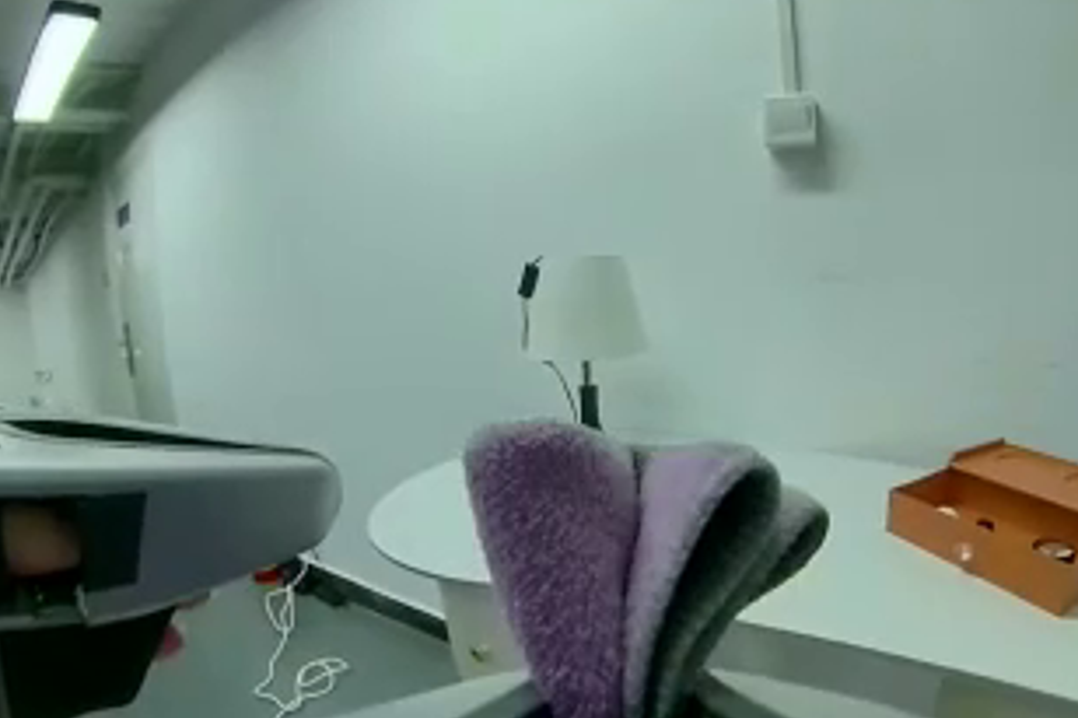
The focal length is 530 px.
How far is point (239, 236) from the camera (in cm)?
176.8
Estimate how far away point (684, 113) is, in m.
0.92
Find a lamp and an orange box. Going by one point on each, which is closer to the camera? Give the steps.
Lamp: at (586, 316), depth ≈ 84.7 cm
Orange box: at (999, 506), depth ≈ 57.4 cm
Comparison: 57.4 < 84.7
Answer: orange box
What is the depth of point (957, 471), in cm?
62.8
